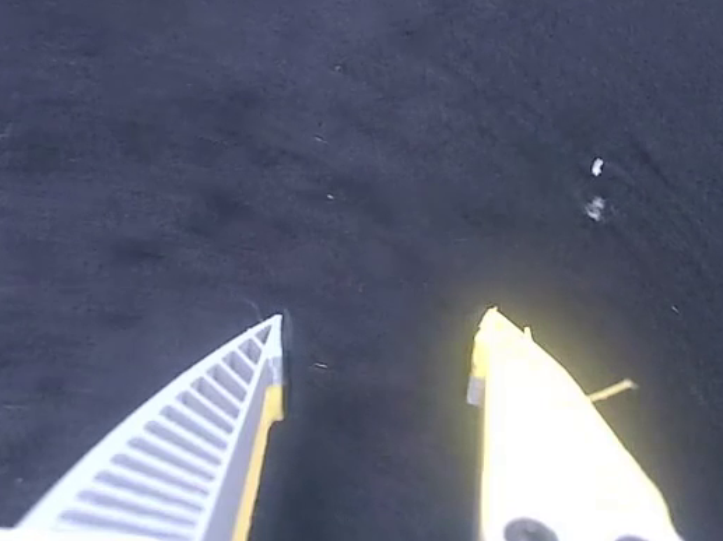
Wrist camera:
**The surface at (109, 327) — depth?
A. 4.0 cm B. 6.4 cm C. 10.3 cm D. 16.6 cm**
D

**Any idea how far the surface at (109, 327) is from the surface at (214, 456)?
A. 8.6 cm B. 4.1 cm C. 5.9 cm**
A

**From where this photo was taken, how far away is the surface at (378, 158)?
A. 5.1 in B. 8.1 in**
B

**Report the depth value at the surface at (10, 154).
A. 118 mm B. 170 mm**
B

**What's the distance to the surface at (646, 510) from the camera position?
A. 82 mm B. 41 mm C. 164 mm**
A

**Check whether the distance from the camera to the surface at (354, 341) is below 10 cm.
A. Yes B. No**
B

